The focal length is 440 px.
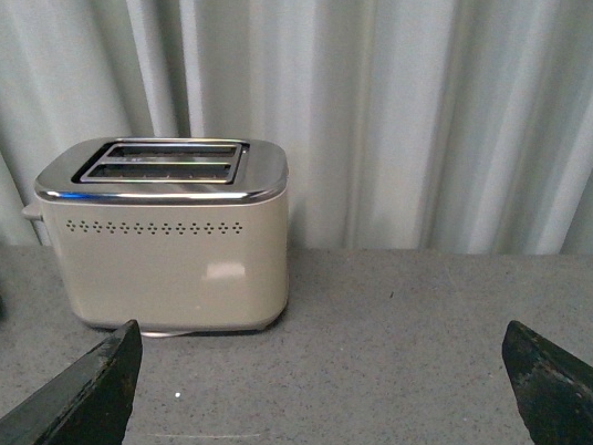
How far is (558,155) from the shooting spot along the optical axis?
619 millimetres

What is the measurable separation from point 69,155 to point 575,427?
0.51 meters

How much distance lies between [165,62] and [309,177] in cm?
24.1

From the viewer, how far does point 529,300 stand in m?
0.57

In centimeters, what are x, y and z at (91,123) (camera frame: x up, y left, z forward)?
(12.8, 26.6, 56.0)

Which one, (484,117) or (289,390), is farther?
(484,117)

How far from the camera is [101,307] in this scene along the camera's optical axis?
46.4cm

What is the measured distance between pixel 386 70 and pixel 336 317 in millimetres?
318

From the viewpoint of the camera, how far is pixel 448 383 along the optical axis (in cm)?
44.4

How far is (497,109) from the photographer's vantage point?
58.3 centimetres

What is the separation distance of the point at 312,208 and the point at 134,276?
291 mm

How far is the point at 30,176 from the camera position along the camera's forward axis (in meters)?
0.64

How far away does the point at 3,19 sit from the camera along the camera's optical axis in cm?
52.7

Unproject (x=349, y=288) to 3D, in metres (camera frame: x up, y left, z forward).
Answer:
(-0.087, -0.069, 0.582)

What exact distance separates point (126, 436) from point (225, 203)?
227 millimetres

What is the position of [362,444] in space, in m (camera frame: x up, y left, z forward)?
(-0.195, -0.058, 0.382)

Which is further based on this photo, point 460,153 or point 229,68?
point 460,153

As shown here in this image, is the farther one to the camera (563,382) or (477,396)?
(477,396)

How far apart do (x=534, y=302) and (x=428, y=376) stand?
0.21m

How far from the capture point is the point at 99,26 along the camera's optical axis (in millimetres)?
528

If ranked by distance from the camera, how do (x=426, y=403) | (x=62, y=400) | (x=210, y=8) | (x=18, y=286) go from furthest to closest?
(x=18, y=286) → (x=210, y=8) → (x=426, y=403) → (x=62, y=400)

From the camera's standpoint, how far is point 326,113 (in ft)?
1.91

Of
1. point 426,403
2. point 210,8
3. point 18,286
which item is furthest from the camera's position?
point 18,286
